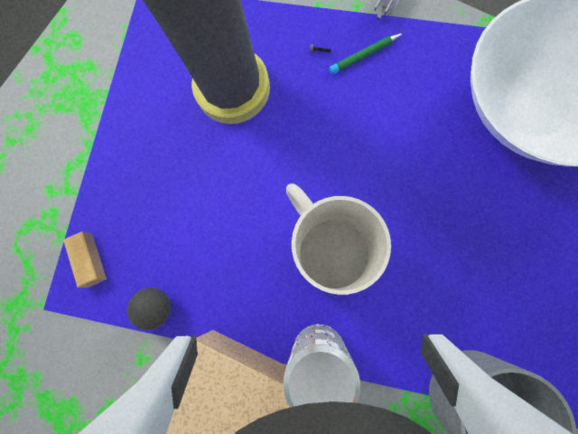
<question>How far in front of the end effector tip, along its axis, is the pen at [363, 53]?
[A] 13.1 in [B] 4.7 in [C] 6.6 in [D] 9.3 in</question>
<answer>[A] 13.1 in</answer>
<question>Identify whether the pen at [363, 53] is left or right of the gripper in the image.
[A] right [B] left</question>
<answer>[A] right</answer>
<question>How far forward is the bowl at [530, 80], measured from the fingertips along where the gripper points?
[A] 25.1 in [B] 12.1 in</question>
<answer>[B] 12.1 in</answer>
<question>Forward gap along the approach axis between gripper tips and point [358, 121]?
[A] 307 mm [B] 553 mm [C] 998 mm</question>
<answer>[A] 307 mm</answer>
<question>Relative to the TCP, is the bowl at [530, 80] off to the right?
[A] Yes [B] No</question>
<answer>[A] Yes</answer>
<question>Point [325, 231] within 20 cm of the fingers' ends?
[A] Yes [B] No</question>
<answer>[B] No</answer>
